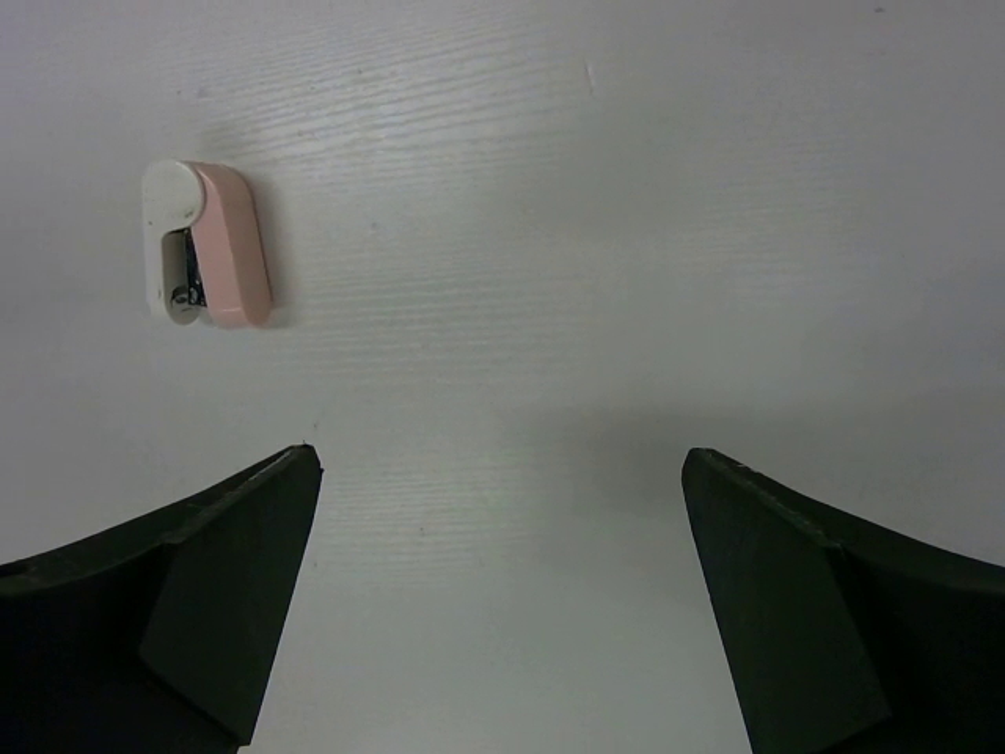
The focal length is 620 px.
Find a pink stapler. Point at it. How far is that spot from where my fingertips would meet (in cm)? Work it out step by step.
Where the fingertips would meet: at (497, 461), depth: about 14.9 cm
Pink stapler: at (200, 226), depth: about 23.1 cm
Ahead = object depth - fingertip depth = 23.1 - 14.9 = 8.2 cm
Right of the fingertips: about -11.2 cm
Down from the fingertips: about -7.6 cm
Straight-line distance = sqrt(ahead^2 + right^2 + down^2) = sqrt(8.2^2 + (-11.2)^2 + (-7.6)^2) = 15.8 cm
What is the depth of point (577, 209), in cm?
22.4
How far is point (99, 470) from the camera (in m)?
0.298
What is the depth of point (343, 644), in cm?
29.3
